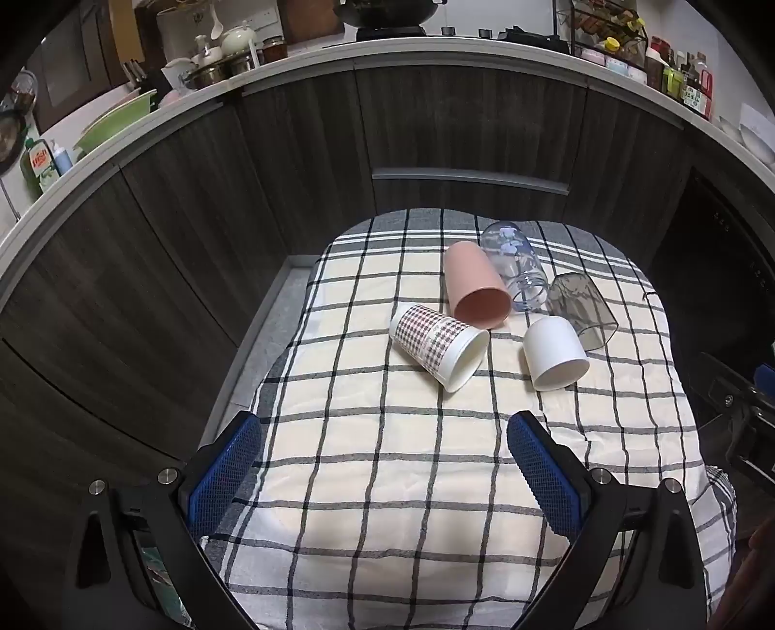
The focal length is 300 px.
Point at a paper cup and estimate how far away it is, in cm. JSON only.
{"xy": [450, 348], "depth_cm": 27.9}
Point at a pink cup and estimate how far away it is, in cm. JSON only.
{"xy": [480, 300], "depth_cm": 37.0}
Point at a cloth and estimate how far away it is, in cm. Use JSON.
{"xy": [386, 506], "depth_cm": 25.2}
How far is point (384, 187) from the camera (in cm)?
83.4
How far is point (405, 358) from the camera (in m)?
0.352
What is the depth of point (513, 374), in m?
0.323
